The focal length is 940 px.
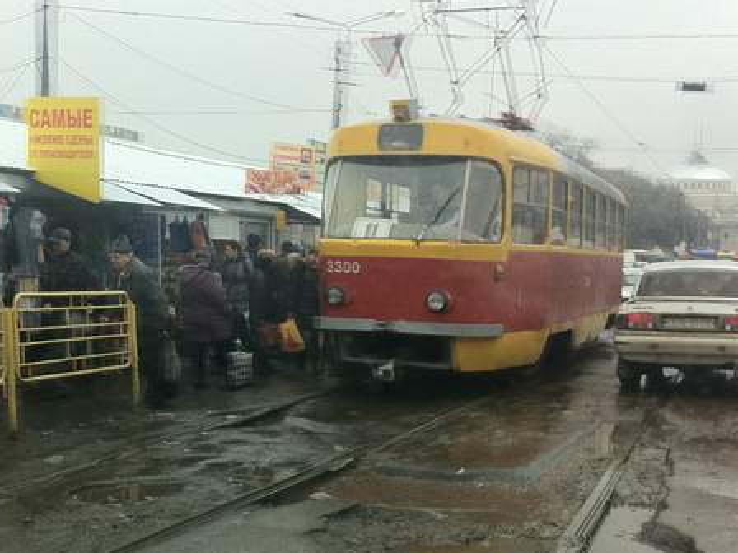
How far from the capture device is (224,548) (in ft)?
17.2

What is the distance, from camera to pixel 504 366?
35.0 feet

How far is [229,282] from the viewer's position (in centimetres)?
1231

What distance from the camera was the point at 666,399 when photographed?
436 inches

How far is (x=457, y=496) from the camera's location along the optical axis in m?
6.45

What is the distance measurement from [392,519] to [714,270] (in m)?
7.79

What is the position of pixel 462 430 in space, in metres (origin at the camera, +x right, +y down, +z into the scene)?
(0.87, 1.44, 8.88)

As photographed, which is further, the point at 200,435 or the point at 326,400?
the point at 326,400

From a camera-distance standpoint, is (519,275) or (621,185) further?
(621,185)

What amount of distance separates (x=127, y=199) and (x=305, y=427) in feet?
21.0

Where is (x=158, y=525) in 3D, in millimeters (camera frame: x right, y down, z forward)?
(-1274, 1513, 5695)

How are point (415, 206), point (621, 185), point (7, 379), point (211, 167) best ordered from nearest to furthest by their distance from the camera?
point (7, 379) < point (415, 206) < point (211, 167) < point (621, 185)

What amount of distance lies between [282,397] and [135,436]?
105 inches

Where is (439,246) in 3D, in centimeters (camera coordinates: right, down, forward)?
(74, -32, 1003)

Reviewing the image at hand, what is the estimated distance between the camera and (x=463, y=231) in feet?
33.2

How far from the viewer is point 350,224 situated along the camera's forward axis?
1063 cm

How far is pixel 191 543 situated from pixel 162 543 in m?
0.17

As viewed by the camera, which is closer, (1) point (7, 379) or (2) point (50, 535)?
(2) point (50, 535)

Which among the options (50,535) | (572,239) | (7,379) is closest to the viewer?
(50,535)

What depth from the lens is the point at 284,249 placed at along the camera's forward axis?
13559 millimetres

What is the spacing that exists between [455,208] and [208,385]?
3704 mm

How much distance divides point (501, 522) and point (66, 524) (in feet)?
8.73

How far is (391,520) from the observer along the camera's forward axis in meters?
5.85
